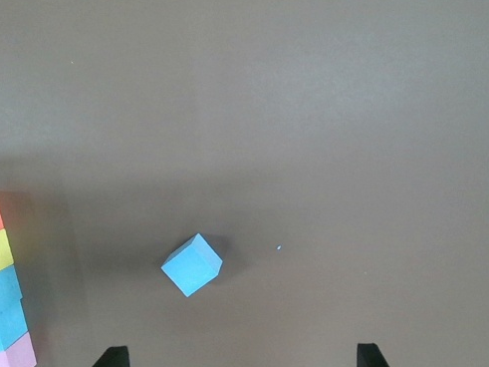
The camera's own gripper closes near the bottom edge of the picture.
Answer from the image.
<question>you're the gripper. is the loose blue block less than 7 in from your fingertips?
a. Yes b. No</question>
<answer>b</answer>
